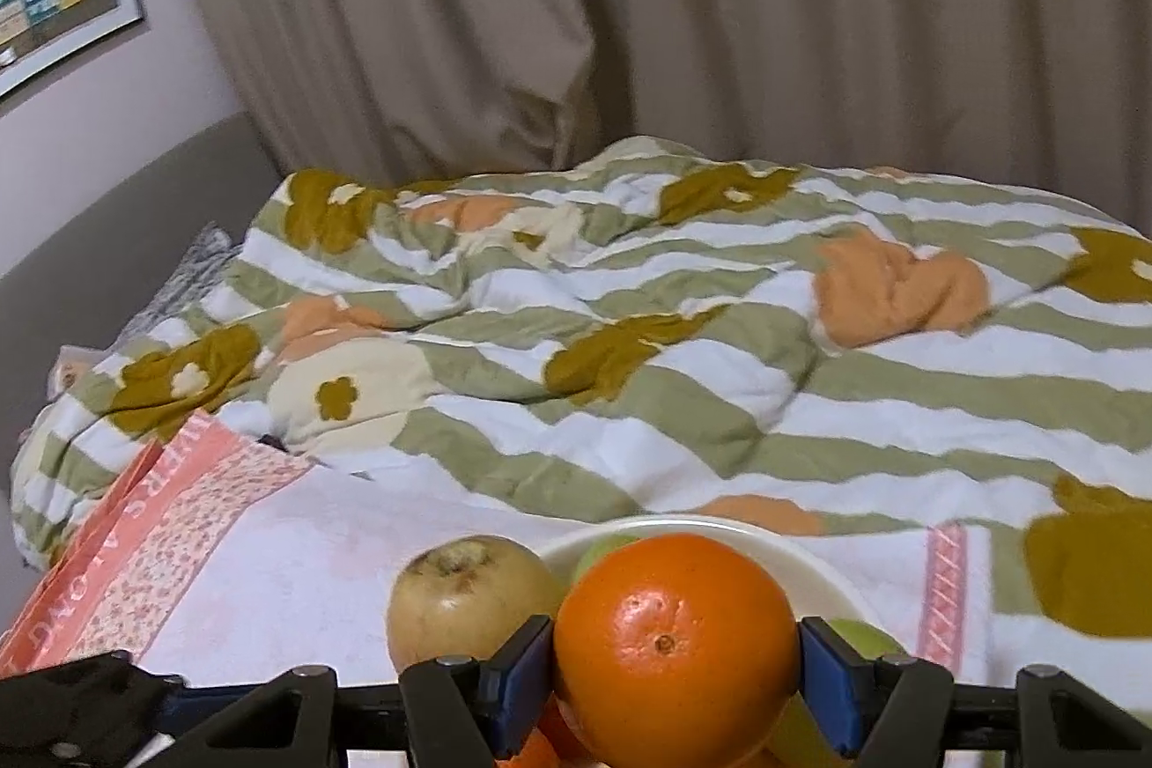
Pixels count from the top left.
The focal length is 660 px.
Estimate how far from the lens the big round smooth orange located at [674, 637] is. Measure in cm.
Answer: 11.9 cm
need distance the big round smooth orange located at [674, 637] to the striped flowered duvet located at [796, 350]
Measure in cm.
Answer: 60.2 cm
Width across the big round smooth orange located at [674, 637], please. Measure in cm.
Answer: 4.9 cm
